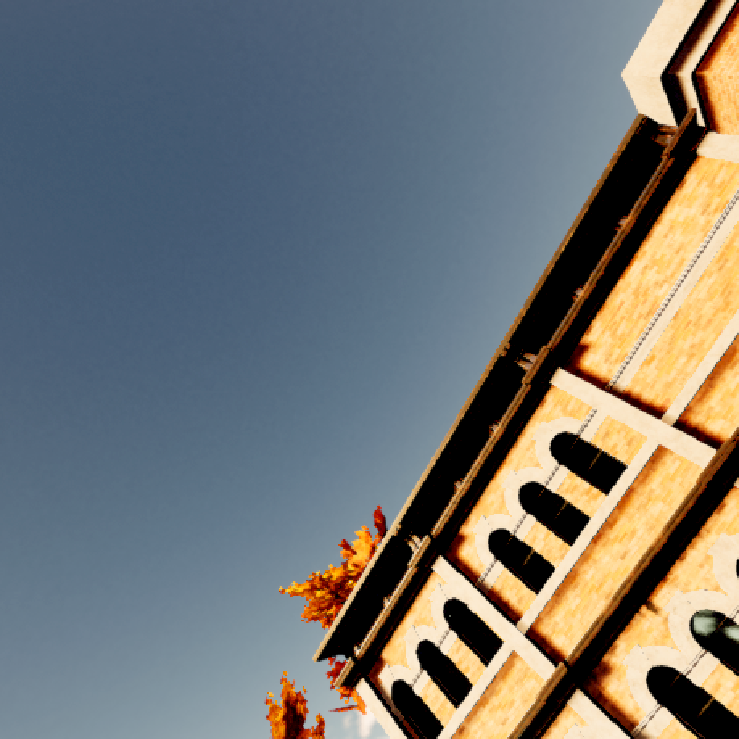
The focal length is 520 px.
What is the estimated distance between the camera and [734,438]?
7.02 meters

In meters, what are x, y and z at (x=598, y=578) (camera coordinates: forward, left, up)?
(7.84, -3.42, -3.15)

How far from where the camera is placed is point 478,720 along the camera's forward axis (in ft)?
27.8

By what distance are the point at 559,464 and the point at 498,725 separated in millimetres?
4313

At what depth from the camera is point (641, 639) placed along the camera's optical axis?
735 centimetres

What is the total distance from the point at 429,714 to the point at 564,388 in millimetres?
6286

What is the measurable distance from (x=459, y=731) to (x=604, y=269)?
8.02 meters

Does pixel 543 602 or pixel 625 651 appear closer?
pixel 625 651

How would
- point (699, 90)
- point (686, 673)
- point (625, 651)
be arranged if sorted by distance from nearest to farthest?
point (686, 673) < point (625, 651) < point (699, 90)

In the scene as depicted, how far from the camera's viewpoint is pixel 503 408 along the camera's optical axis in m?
9.30

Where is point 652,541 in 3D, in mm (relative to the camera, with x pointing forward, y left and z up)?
(7335, -3930, -2405)

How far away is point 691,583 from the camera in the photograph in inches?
281

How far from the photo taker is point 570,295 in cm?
893

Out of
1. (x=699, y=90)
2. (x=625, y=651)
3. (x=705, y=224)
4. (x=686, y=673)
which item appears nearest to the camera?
(x=686, y=673)

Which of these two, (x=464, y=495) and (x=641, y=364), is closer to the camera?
(x=641, y=364)

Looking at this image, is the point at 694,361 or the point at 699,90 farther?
the point at 699,90

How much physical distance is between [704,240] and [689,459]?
319cm

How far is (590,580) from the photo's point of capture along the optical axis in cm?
790

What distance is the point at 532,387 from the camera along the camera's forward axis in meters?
8.91

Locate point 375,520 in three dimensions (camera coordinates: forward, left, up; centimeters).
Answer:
(2174, -30, -646)

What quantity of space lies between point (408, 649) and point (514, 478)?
382 cm

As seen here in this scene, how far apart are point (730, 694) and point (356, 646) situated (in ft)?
20.0

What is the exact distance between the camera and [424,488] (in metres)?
9.70
